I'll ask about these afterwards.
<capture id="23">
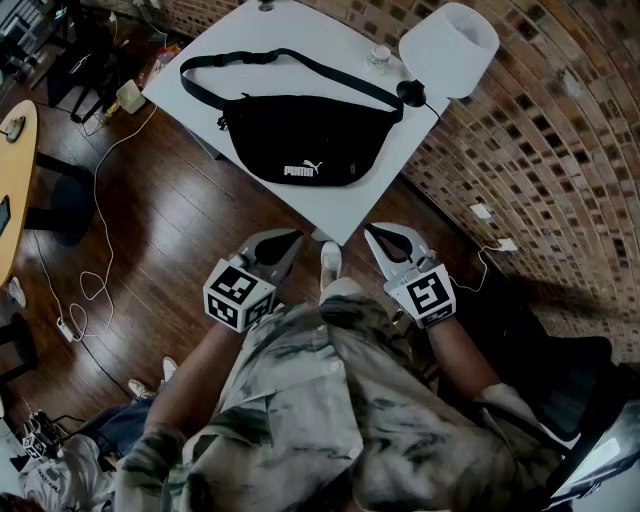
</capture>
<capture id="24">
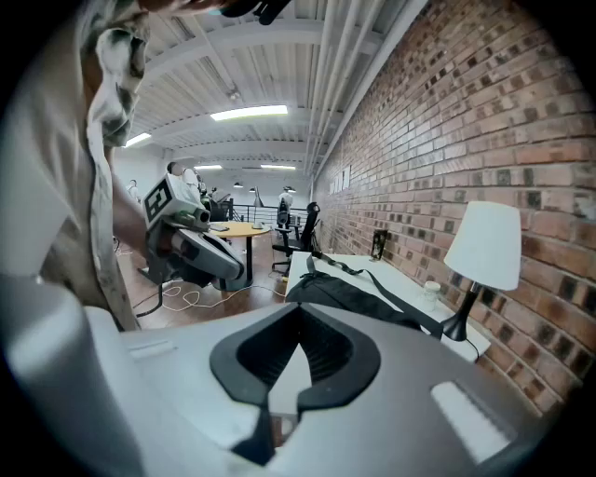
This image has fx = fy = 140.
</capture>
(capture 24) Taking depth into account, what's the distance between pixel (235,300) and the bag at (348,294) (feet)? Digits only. 4.9
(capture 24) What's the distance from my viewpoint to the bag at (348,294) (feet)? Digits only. 1.2
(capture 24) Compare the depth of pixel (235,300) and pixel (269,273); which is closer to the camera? pixel (235,300)
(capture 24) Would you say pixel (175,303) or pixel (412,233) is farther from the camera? pixel (175,303)
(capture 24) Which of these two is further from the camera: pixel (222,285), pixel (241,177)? pixel (241,177)
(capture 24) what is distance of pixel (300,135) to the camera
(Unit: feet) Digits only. 11.1
